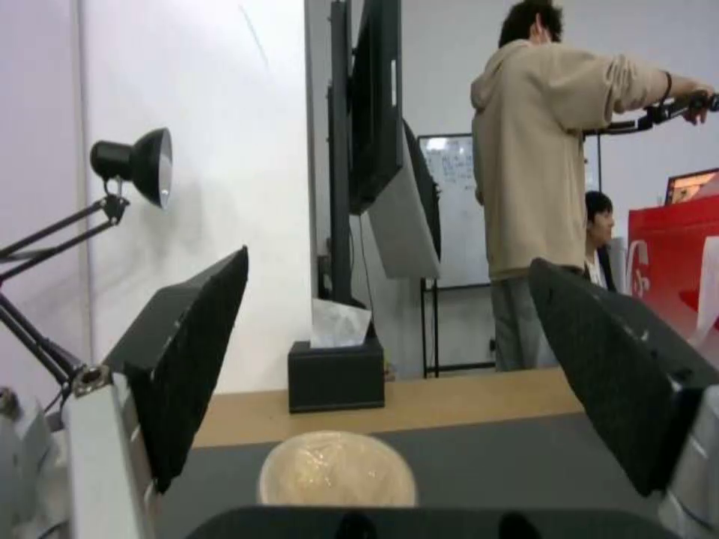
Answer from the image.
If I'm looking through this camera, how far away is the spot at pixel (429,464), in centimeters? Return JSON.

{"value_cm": 53.3}

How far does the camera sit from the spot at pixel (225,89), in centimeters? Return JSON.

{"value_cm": 89.5}

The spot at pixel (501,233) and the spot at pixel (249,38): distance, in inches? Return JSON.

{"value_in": 39.8}

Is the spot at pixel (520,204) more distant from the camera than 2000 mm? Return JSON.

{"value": false}

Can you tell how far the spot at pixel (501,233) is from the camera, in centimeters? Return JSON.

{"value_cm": 139.8}

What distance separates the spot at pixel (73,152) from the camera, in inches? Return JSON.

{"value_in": 33.1}

